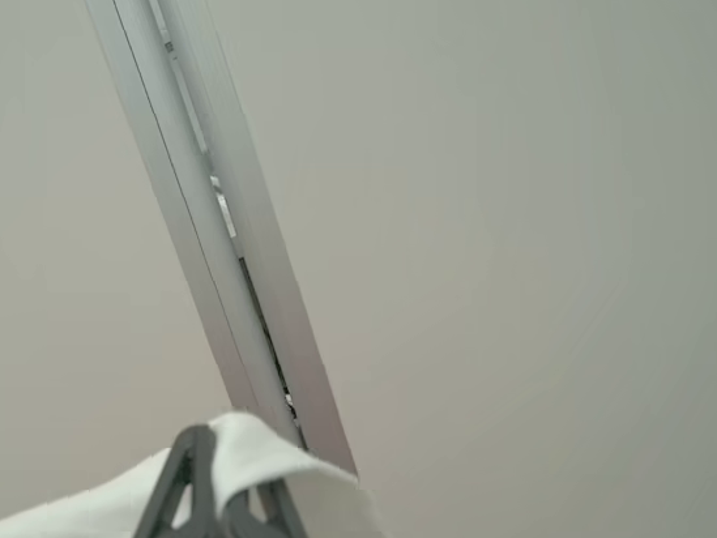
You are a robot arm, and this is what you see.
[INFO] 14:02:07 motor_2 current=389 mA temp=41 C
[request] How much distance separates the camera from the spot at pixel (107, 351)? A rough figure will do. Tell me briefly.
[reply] It's roughly 45 centimetres from the lens.
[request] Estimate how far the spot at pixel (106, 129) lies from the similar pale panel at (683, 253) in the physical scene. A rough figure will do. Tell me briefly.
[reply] My estimate is 35 centimetres.
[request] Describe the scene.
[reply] Long pale grey strips with a narrow gap run diagonally between two plain, pale surfaces. At the bottom, grey gripper fingers are next to a piece of white fabric.
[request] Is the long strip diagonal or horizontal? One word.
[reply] Diagonal
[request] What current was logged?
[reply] The logged current was 389 mA.
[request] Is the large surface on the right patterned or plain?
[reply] It is plain and smooth-looking, with no clear pattern.
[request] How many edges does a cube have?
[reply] Twelve edges
